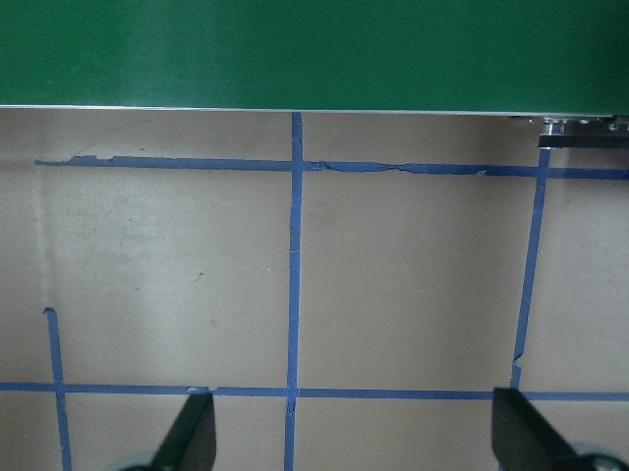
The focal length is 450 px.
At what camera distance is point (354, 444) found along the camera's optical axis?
1.614 feet

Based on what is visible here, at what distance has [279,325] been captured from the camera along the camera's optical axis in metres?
0.463

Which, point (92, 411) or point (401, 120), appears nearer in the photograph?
point (401, 120)

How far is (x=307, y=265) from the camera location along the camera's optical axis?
451 millimetres

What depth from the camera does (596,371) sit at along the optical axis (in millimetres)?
478

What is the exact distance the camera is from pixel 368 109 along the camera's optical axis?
350mm

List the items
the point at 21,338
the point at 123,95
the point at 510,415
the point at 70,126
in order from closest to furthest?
the point at 510,415, the point at 123,95, the point at 70,126, the point at 21,338

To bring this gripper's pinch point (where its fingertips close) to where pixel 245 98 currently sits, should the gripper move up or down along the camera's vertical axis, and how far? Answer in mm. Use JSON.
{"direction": "up", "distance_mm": 163}

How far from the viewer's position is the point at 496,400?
0.467 ft

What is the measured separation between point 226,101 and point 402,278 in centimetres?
23.7

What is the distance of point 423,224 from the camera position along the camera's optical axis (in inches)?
17.45

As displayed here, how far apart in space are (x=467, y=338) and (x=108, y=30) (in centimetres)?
42.5

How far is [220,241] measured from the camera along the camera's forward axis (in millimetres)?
445

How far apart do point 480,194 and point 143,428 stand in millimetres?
425

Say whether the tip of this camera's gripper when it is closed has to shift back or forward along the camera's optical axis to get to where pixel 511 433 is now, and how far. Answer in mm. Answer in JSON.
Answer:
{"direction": "back", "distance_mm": 29}

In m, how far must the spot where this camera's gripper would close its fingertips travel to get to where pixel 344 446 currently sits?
0.376

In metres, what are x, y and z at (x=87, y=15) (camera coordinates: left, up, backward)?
(0.173, 0.162, -0.337)

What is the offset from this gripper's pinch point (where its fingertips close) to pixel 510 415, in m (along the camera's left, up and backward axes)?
(-0.044, 0.007, 0.028)

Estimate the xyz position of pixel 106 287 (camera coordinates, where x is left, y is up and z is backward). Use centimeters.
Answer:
(21.3, -5.5, -45.3)

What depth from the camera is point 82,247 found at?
0.445m

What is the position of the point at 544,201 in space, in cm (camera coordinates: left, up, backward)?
(-21.8, 3.0, -44.0)

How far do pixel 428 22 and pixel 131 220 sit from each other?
0.318 metres

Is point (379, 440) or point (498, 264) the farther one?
point (379, 440)

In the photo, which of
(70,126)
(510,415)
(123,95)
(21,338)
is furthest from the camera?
(21,338)

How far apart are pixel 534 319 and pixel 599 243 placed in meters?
0.098

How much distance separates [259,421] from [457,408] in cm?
21.1

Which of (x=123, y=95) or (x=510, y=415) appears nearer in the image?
(x=510, y=415)
